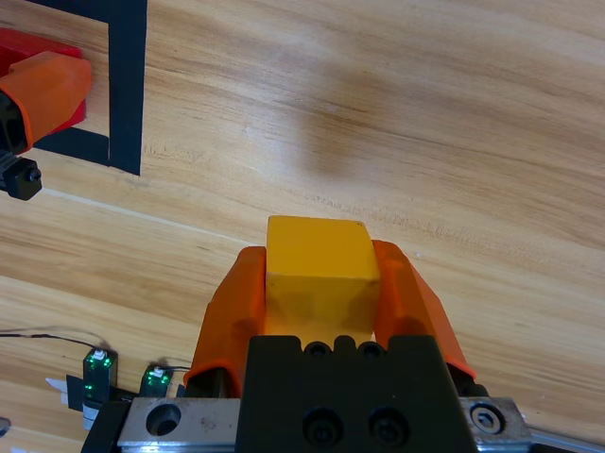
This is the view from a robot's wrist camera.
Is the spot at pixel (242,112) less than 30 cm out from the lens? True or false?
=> True
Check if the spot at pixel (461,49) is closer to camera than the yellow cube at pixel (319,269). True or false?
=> False
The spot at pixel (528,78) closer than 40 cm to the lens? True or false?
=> True
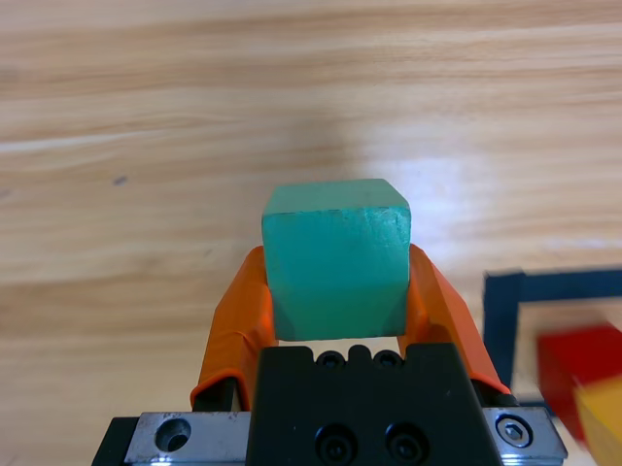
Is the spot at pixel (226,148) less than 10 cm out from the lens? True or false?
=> False
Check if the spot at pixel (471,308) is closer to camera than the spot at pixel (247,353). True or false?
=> False
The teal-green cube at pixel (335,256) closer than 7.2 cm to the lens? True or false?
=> False
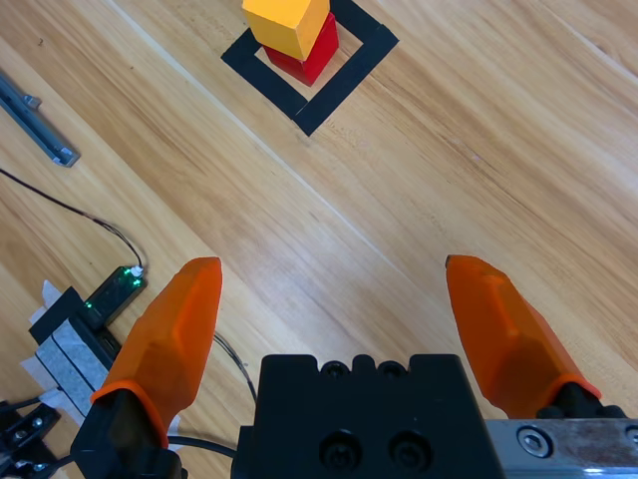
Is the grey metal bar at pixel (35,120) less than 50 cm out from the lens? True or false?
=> True
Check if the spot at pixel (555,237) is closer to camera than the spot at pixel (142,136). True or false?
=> True
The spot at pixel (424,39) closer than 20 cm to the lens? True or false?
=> False
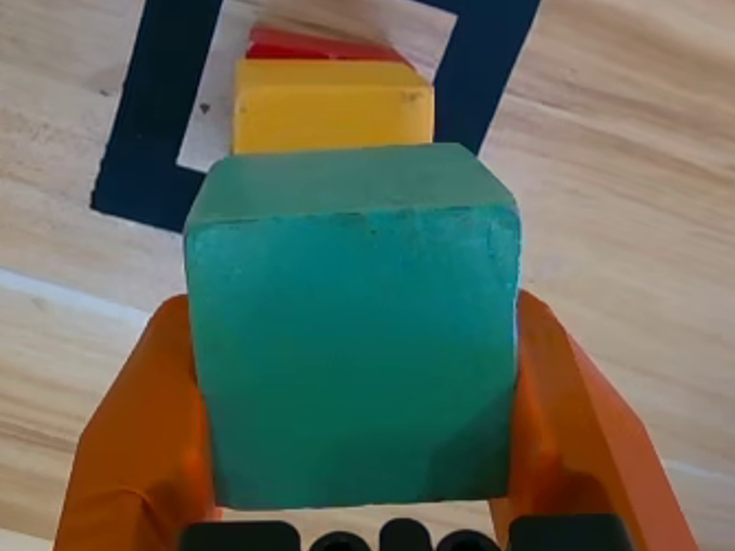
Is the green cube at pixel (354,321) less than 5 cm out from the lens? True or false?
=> False
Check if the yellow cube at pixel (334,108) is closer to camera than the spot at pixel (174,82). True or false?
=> True
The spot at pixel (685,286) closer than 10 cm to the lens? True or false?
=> False
